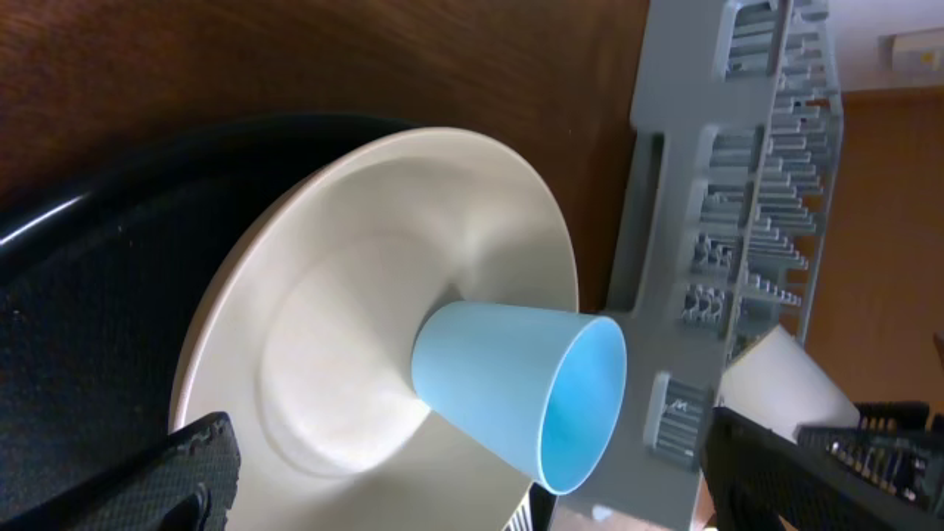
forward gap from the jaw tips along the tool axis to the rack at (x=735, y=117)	10.9 in.
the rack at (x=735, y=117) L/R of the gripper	Right.
